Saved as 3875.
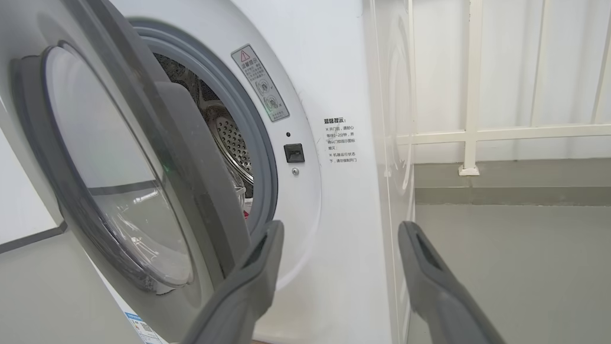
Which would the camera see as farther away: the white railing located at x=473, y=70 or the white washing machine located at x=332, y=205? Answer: the white railing
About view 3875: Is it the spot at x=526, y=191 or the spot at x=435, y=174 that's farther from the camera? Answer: the spot at x=435, y=174
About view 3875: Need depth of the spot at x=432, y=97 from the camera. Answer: approx. 48.6 inches
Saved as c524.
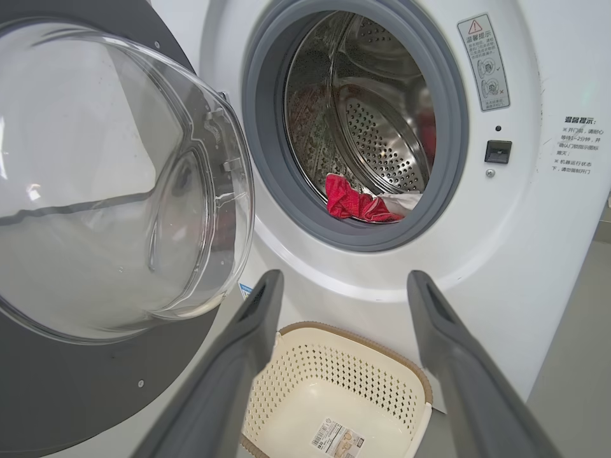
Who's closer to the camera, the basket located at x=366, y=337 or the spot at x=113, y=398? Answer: the spot at x=113, y=398
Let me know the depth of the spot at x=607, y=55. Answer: approx. 8.4 inches
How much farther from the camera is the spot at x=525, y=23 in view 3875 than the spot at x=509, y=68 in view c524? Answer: 29.6 inches
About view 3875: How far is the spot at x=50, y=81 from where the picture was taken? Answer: approx. 16.7 inches
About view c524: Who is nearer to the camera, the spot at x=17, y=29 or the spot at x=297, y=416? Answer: the spot at x=17, y=29
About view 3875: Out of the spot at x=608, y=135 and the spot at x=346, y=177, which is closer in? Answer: the spot at x=346, y=177
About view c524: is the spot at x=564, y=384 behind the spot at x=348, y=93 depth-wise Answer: no
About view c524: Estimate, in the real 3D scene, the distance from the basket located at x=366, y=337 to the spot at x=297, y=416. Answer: approx. 8.3 inches
